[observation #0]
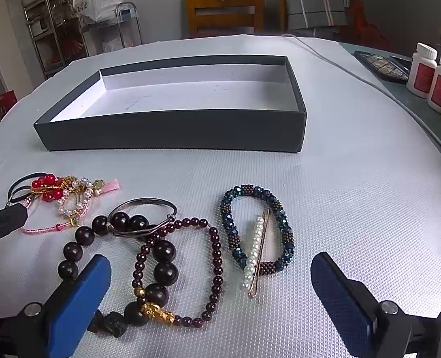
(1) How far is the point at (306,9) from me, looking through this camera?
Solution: approx. 92.3 centimeters
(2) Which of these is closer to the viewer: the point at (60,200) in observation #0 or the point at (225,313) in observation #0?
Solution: the point at (225,313) in observation #0
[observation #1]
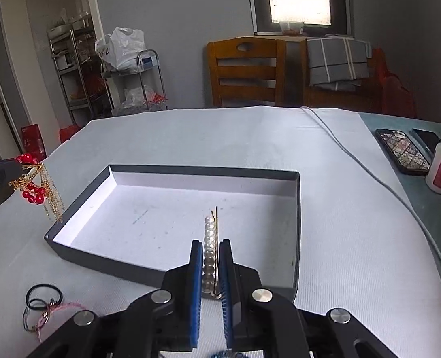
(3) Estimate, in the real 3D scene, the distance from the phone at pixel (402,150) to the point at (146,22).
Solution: approx. 138.9 centimeters
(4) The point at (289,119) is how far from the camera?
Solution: approx. 54.5 centimeters
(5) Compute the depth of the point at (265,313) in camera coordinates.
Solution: approx. 6.5 centimeters
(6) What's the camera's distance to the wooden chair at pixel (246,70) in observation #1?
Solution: approx. 117.8 centimeters
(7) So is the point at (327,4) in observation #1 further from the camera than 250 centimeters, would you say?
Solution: no
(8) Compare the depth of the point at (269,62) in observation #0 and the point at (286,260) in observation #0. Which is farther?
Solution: the point at (269,62) in observation #0
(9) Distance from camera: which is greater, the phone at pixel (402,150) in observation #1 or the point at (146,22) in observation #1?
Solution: the point at (146,22) in observation #1
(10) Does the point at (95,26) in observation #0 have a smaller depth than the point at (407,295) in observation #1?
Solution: no
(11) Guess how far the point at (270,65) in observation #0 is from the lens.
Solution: approx. 31.5 centimeters
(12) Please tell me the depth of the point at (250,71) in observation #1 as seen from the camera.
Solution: approx. 117.4 centimeters
